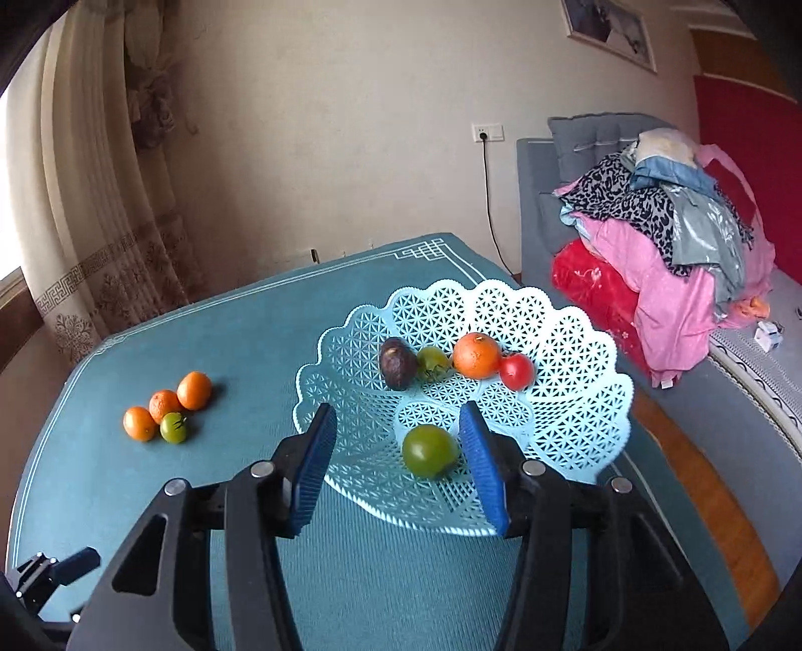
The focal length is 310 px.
To reach the green tomato seen at (x=174, y=423), the orange fruit seen at (x=477, y=355) would have to move horizontally in the image, toward the left.
Relative to the green tomato seen at (x=174, y=423), the light blue lattice basket seen at (x=569, y=421) is on the right in the image.
